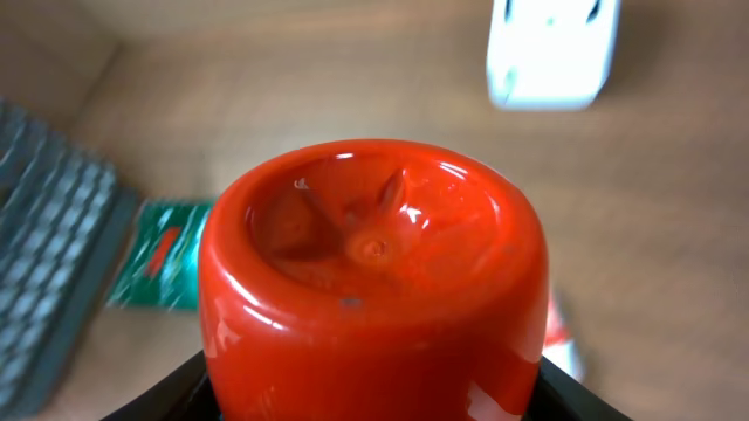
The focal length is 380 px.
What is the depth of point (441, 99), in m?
0.392
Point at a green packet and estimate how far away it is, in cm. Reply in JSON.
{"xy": [157, 278], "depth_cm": 44.0}
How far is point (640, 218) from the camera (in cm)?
27.7
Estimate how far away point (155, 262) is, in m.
0.452
